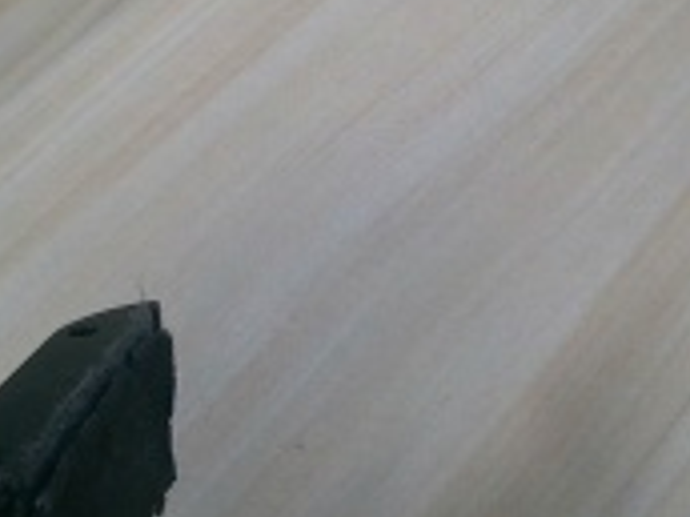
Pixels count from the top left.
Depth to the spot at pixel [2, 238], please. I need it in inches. 6.4 in
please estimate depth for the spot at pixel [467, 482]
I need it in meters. 0.139 m
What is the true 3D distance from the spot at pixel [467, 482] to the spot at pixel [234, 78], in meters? 0.091 m
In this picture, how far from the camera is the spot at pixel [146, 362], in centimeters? 9.4 cm
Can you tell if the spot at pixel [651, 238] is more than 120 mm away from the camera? yes
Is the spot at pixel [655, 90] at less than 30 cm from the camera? yes
